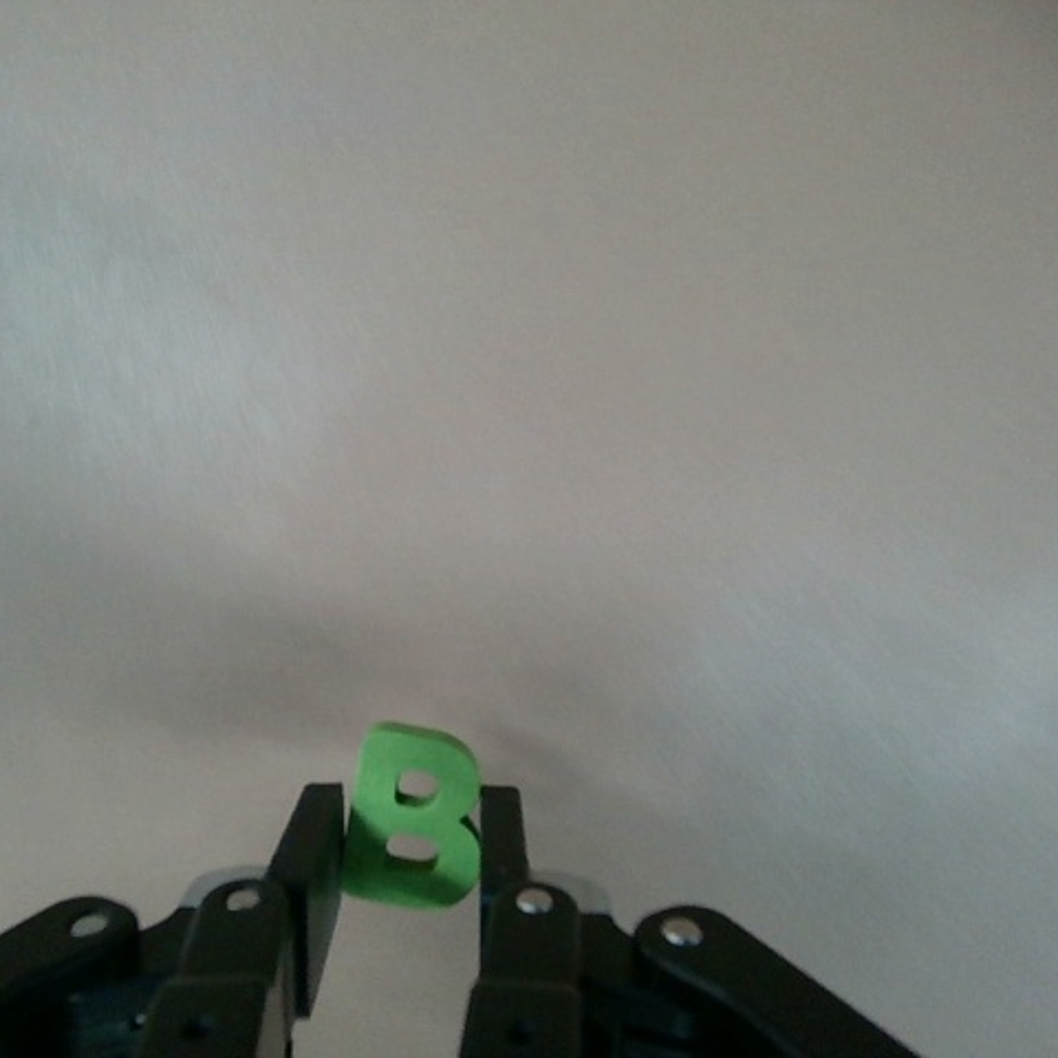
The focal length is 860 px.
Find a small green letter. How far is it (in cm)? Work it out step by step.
Position in the image: (419, 816)
Edge pixels: (404, 905), (433, 731)
Span in the image = sqrt((433 - 404)^2 + (905 - 731)^2) = 176 px
Real span: about 3.1 cm
Distance = focal length * real span / span in the image = 860 * 3.1 / 176 = 15.1 cm
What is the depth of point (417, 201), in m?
0.201
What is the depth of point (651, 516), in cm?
20.7
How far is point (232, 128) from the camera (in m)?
0.199
